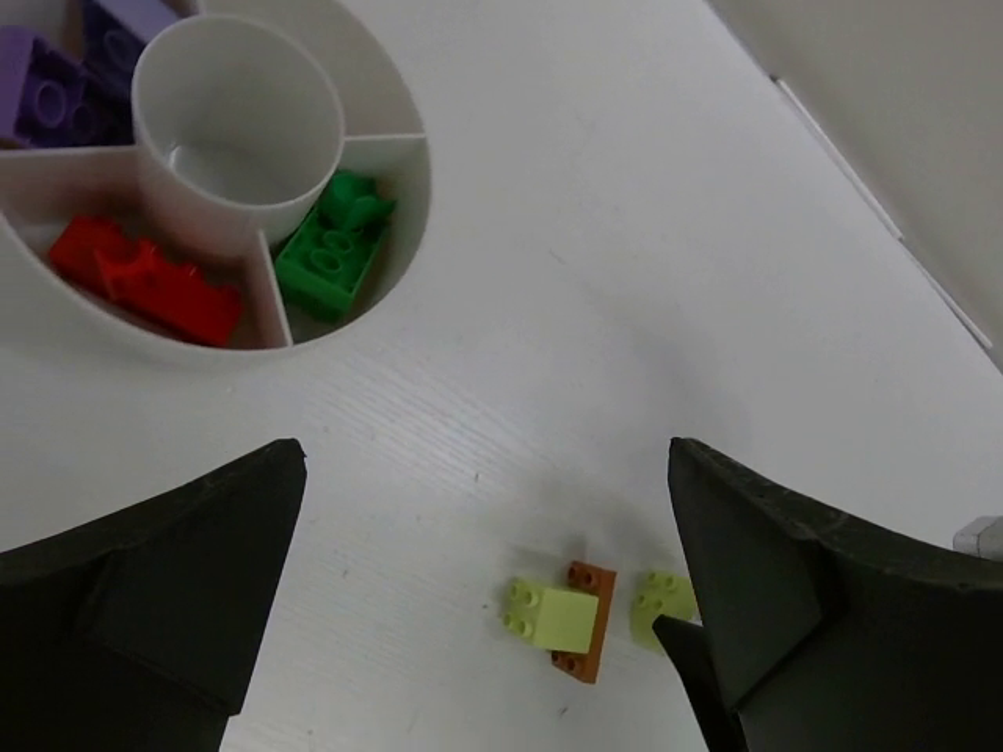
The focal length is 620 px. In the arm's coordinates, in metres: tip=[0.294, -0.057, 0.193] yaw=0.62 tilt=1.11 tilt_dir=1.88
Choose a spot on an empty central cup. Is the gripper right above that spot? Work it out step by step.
Empty central cup: at (234, 118)
Where the gripper would land: (308, 460)
Offset right in the picture ≈ -0.049 m
Offset up in the picture ≈ 0.128 m
Picture right, in the arm's axes = (cos(yaw), sin(yaw)) = (cos(0.62), sin(0.62)) = (0.814, 0.581)
Picture up, in the arm's axes = (-sin(yaw), cos(yaw)) = (-0.581, 0.814)
Move = offset right × picture right + offset up × picture up = -0.049 × (0.814, 0.581) + 0.128 × (-0.581, 0.814) = (-0.114, 0.076) m
Goal = tip + move = (0.294, -0.057) + (-0.114, 0.076) = (0.180, 0.019) m
Length of the move = √((-0.114)² + 0.076²) = 0.137 m
Lined up (within 0.02 m)? 0.137 ≥ 0.02, so no
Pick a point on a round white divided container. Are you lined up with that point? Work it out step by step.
Round white divided container: at (400, 235)
Where the gripper would land: (308, 460)
Offset right in the picture ≈ 0.017 m
Offset up in the picture ≈ 0.093 m
Picture right, in the arm's axes = (cos(yaw), sin(yaw)) = (cos(0.62), sin(0.62)) = (0.814, 0.581)
Picture up, in the arm's axes = (-sin(yaw), cos(yaw)) = (-0.581, 0.814)
Move = offset right × picture right + offset up × picture up = 0.017 × (0.814, 0.581) + 0.093 × (-0.581, 0.814) = (-0.040, 0.086) m
Goal = tip + move = (0.294, -0.057) + (-0.040, 0.086) = (0.254, 0.029) m
Length of the move = √((-0.040)² + 0.086²) = 0.095 m
Lined up (within 0.02 m)? 0.095 ≥ 0.02, so no
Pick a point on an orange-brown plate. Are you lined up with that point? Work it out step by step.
Orange-brown plate: at (599, 624)
Where the gripper would land: (308, 460)
Offset right in the picture ≈ 0.158 m
Offset up in the picture ≈ -0.093 m
Picture right, in the arm's axes = (cos(yaw), sin(yaw)) = (cos(0.62), sin(0.62)) = (0.814, 0.581)
Picture up, in the arm's axes = (-sin(yaw), cos(yaw)) = (-0.581, 0.814)
Move = offset right × picture right + offset up × picture up = 0.158 × (0.814, 0.581) + (-0.093) × (-0.581, 0.814) = (0.183, 0.016) m
Goal = tip + move = (0.294, -0.057) + (0.183, 0.016) = (0.477, -0.041) m
Length of the move = √(0.183² + 0.016²) = 0.184 m
Lined up (within 0.02 m)? 0.184 ≥ 0.02, so no
